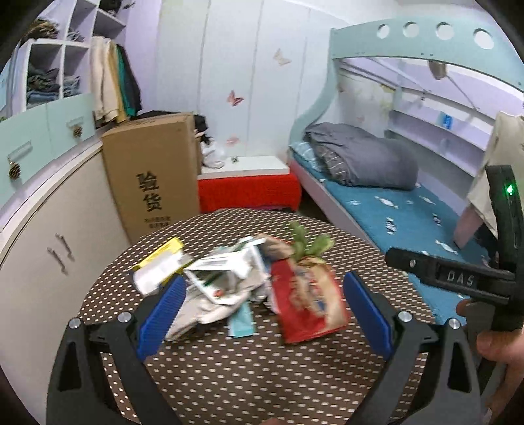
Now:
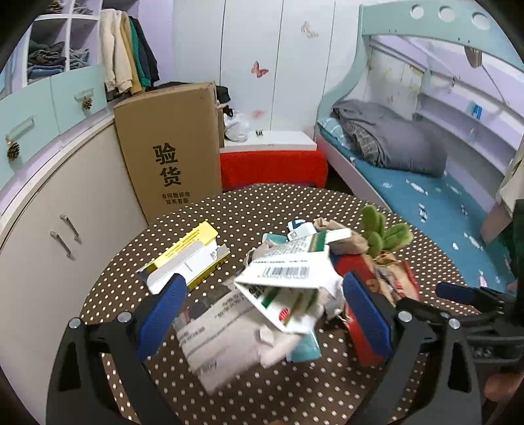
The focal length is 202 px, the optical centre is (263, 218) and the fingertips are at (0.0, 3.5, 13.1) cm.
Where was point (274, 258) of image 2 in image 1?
[213, 257]
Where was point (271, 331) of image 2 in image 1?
[207, 302]
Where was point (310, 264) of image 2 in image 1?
[229, 258]
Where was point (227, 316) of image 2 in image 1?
[187, 298]
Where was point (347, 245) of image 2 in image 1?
[276, 252]
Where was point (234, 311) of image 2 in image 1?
[192, 295]
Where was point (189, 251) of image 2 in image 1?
[162, 258]
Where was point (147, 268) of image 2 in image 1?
[132, 269]
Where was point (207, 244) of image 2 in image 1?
[175, 253]
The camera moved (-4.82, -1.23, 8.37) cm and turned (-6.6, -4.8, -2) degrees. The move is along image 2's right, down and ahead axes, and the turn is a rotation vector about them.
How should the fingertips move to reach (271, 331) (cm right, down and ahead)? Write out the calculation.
Match in image 1: (207, 302)
Lens distortion: noticeable, but triangulation still works here
Without the rotation = (207, 302) rotated by (6.6, 4.8, 2) degrees = (224, 273)
Shift in y = 273 - 331 = -58 px
Pixels from centre = 273 - 218 = 55 px
Depth = (focal length * move down - pixels from centre * move ahead) / shift = (202 * (-1.23) - 55 * 8.37) / (-58) = (-248.46 - 460.35) / (-58) = -708.81 / (-58) = 12.2 cm
Right of the camera ~ 0.5 cm
Down from the camera ~ 7.7 cm
From the fingertips = (right, down, depth) - fingertips = (0.5, 7.7, 12.2) - (0.0, 3.5, 13.1) = (0.5, 4.2, -0.9) cm
Is that point where the fingertips would close? no
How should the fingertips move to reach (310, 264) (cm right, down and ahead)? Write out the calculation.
Match in image 1: (229, 258)
Lens distortion: small
Without the rotation = (229, 258) rotated by (6.6, 4.8, 2) degrees = (246, 233)
Shift in x = 246 - 310 = -64 px
Pixels from centre = 246 - 263 = -17 px
Depth = (focal length * move right - pixels from centre * move ahead) / shift = (202 * (-4.82) - (-17) * 8.37) / (-64) = (-973.64 - (-142.29)) / (-64) = -831.35 / (-64) = 13.0 cm
Right of the camera ~ 3.1 cm
Down from the camera ~ 3.1 cm
From the fingertips = (right, down, depth) - fingertips = (3.1, 3.1, 13.0) - (0.0, 3.5, 13.1) = (3.1, -0.4, -0.1) cm
Is that point where the fingertips would close? maybe
